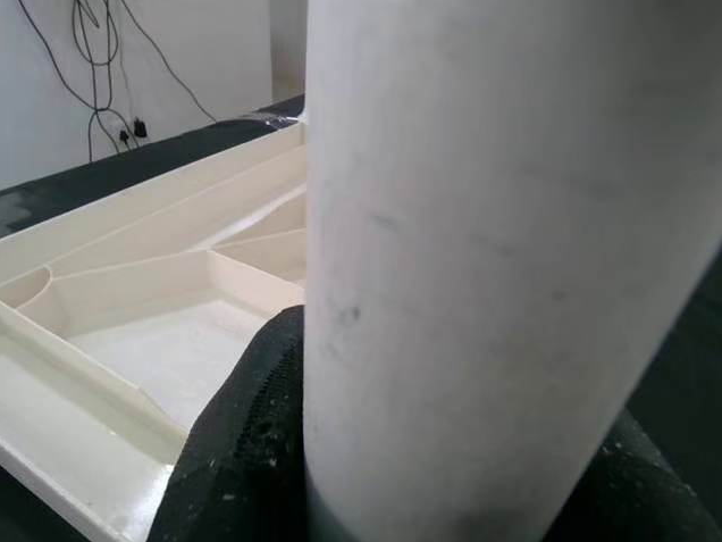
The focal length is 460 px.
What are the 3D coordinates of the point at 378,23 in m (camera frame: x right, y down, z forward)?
(0.002, -0.023, 0.043)

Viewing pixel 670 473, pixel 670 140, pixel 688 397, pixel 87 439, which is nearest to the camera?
pixel 670 140

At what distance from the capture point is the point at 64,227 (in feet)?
1.023

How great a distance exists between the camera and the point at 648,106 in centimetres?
3.9

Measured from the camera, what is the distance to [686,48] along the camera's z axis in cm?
3.7

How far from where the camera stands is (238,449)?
0.196 feet

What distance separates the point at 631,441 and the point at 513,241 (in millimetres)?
41

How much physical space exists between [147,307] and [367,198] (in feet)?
0.896

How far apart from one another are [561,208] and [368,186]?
0.76 inches

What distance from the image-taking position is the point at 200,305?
0.296 meters

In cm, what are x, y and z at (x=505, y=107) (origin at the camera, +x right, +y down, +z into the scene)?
(1.3, -1.5, 4.1)

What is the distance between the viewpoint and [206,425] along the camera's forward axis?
0.064 m

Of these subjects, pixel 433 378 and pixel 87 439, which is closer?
pixel 433 378

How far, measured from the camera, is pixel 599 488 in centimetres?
6.2

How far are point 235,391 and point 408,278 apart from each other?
33 millimetres

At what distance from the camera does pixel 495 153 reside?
0.043 m

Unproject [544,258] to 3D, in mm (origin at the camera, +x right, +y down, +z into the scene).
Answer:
(18, -1, 46)

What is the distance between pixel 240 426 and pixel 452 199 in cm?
4.1

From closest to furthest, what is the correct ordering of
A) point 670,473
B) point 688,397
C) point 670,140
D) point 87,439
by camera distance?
point 670,140 < point 670,473 < point 87,439 < point 688,397

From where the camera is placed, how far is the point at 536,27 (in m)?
0.038

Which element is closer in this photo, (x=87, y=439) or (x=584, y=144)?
(x=584, y=144)
